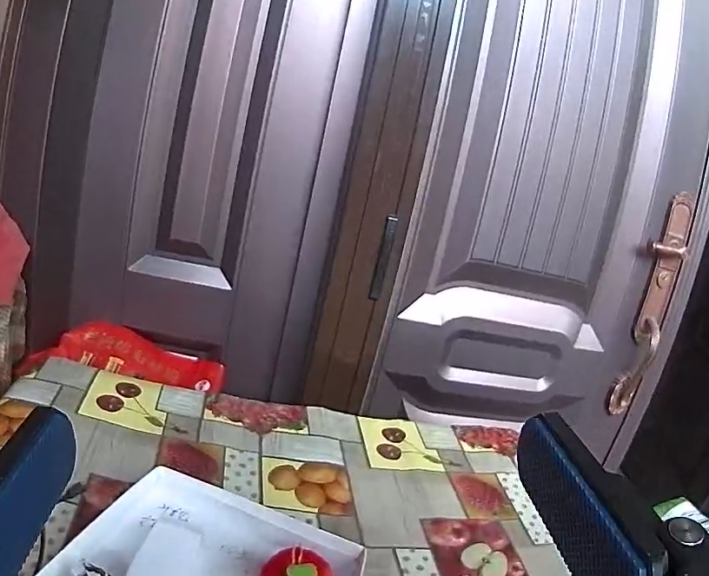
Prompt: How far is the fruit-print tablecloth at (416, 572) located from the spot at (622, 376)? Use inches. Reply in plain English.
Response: The distance of the fruit-print tablecloth at (416, 572) from the spot at (622, 376) is about 34 in.

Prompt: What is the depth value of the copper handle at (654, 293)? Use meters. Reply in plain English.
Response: From the lens, the copper handle at (654, 293) is about 1.12 m away.

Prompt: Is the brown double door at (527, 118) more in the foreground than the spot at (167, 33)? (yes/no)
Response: No.

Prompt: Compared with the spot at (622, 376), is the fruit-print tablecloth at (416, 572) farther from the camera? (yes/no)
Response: No.

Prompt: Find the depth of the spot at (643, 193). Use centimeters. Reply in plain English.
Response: The spot at (643, 193) sits 106 cm from the camera.

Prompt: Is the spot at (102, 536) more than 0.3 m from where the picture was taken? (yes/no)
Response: Yes.

